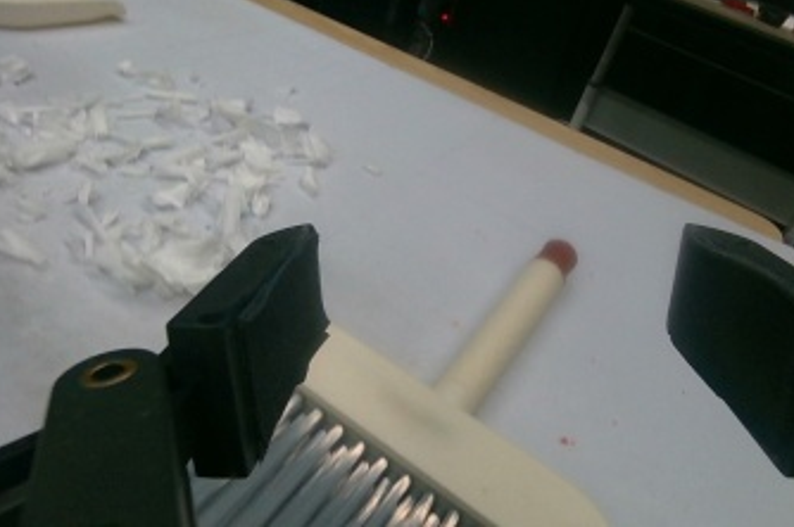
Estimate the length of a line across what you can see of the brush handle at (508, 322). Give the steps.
True size ≈ 2.2 cm
Endpoints: (493, 310), (527, 336)
Size in pixels = √((527 − 493)² + (336 − 310)²) = 43 px
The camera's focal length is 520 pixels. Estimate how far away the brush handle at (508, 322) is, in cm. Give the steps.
Distance = focal length × true size ÷ size in pixels = 520 × 2.2 ÷ 43 = 26.6 cm
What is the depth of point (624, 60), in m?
1.580
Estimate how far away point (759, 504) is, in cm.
22.3
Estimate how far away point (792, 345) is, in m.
0.071
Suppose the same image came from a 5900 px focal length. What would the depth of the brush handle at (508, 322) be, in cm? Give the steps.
Distance = focal length × true size ÷ size in pixels = 5900 × 2.2 ÷ 43 = 301.9 cm
